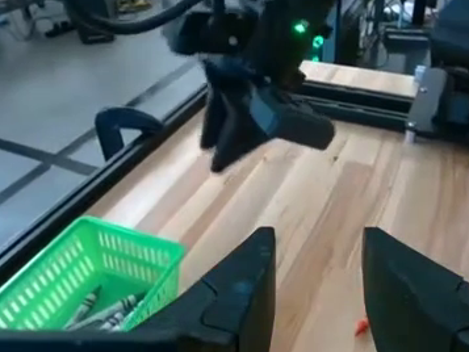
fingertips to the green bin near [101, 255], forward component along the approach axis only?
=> approx. 24.5 centimeters
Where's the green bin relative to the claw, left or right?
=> left
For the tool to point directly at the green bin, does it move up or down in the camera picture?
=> down
